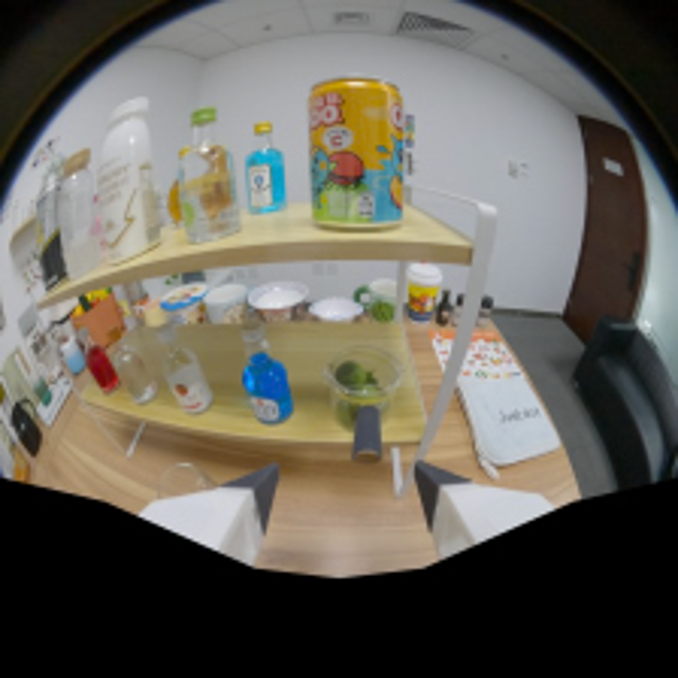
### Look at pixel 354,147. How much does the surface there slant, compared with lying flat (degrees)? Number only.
89

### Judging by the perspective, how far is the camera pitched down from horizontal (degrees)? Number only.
36

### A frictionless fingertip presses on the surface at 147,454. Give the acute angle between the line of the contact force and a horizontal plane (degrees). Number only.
90

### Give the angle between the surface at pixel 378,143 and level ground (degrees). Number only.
89

